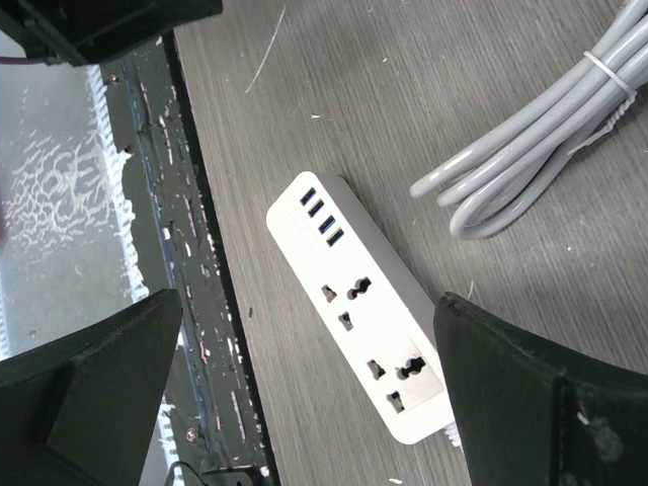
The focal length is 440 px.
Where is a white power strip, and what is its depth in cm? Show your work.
Pixel: (373, 303)
Opposite edges: (297, 177), (446, 425)
Size in pixels = √((446 − 297)² + (425 − 177)²) = 289 px
Real size ≈ 15.7 cm
Depth = focal length × real size ÷ size in pixels = 440 × 15.7 ÷ 289 = 23.9 cm
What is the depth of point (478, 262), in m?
0.229
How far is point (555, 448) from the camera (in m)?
0.075
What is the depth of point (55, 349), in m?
0.093
